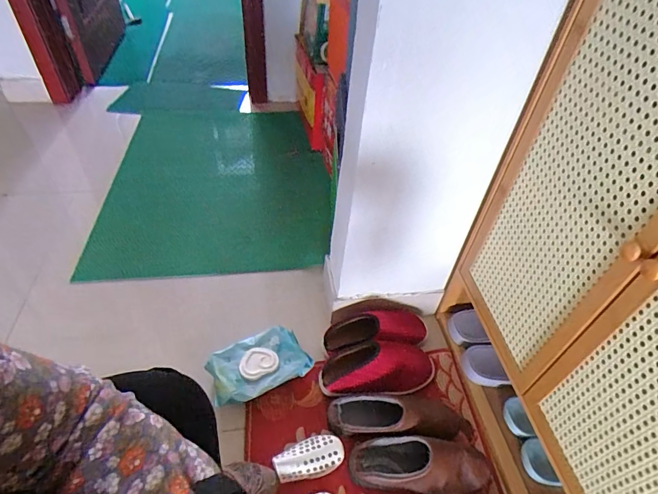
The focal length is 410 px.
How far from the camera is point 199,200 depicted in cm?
136.6

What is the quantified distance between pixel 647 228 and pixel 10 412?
590mm

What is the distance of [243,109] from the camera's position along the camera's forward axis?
5.536 feet

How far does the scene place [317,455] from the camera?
75.1 cm

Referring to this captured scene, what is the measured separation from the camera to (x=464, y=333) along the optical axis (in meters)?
0.935

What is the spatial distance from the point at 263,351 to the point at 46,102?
141.5 cm

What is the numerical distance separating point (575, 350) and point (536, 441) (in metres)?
0.314

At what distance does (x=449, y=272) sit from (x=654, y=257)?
494 millimetres

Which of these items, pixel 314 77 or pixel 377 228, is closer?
pixel 377 228

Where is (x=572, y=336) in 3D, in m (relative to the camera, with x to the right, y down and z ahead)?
(0.340, 0.125, 0.567)

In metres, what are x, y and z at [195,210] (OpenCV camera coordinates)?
(-0.447, -0.121, 1.362)

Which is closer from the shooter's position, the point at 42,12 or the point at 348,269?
the point at 348,269

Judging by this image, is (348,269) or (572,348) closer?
(572,348)

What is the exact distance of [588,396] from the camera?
1.822ft

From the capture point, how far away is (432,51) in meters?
0.566

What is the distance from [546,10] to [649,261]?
1.353 ft

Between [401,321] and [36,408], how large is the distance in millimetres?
777

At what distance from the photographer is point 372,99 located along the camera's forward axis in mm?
610

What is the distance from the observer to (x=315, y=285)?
3.517 ft

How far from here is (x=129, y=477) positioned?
26.9 cm

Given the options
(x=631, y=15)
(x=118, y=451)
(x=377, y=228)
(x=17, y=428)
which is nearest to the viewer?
(x=17, y=428)

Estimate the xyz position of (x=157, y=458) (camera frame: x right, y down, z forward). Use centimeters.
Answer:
(-11.7, 14.5, 27.8)

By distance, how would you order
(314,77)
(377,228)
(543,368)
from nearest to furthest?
(543,368) → (377,228) → (314,77)
